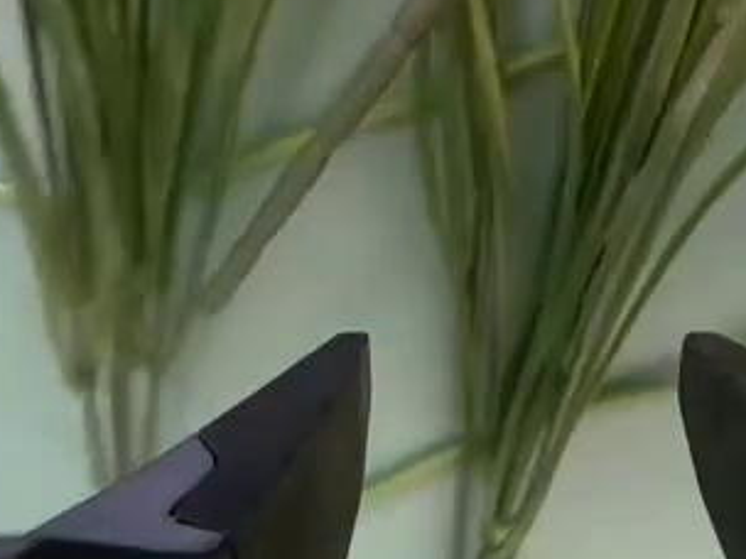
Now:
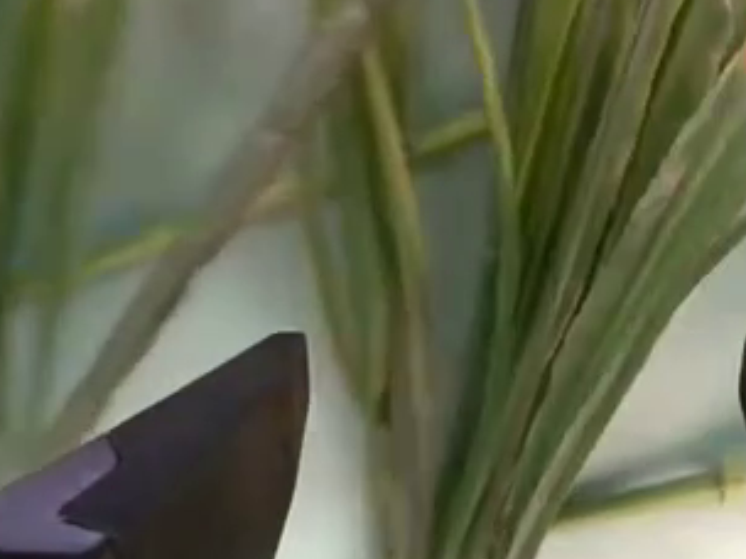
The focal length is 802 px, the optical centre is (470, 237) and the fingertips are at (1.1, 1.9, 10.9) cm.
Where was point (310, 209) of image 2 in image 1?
[420, 117]
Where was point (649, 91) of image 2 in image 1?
[689, 23]
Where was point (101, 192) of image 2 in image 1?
[255, 100]
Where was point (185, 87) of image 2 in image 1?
[326, 17]
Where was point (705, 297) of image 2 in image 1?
[738, 201]
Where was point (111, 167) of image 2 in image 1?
[265, 80]
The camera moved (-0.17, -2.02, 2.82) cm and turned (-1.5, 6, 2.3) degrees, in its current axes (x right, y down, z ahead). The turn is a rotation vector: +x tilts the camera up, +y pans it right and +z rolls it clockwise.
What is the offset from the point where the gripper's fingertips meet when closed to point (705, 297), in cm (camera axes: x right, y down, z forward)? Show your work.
Match in image 1: (738, 201)
Lens distortion: small
With the camera's turn undone = (738, 201) rotated by (1.5, -6, -2.3) degrees = (646, 172)
Shift in y = 172 − 297 = -125 px
Pixels from centre = 172 − 237 = -65 px
Depth = (focal length × move down − pixels from centre × move ahead) / shift = (802 × (-2.02) − (-65) × 2.82) / (-125) = (-1620.04 − (-183.3)) / (-125) = -1436.74 / (-125) = 11.5 cm
Right of the camera = (x − centre x) × depth / focal length = (705 − 470) × 11.5 / 802 = 3.4 cm
Down from the camera = (y − centre y) × depth / focal length = (297 − 237) × 11.5 / 802 = 0.9 cm
From the fingertips = (right, down, depth) − fingertips = (3.4, 0.9, 11.5) − (1.1, 1.9, 10.9) = (2.3, -1.0, 0.6) cm
Would the fingertips close on that exact spot? maybe
